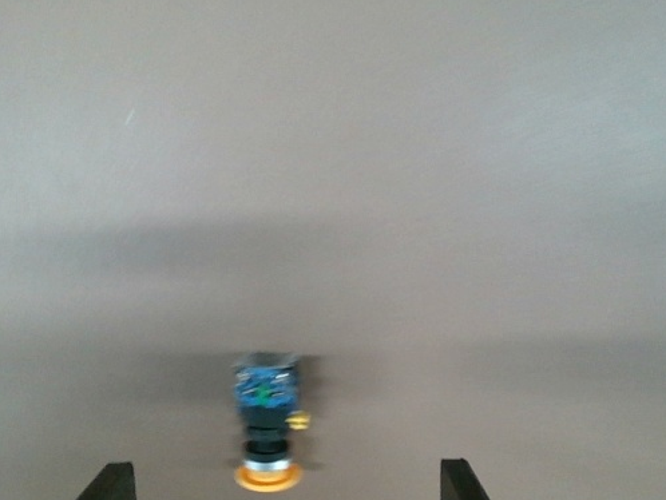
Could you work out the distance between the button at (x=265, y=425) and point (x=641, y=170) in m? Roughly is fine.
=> 0.25
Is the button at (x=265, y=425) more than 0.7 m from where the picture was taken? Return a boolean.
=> False
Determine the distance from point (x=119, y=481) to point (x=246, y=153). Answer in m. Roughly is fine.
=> 0.21
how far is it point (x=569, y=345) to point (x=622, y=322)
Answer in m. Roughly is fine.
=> 0.03
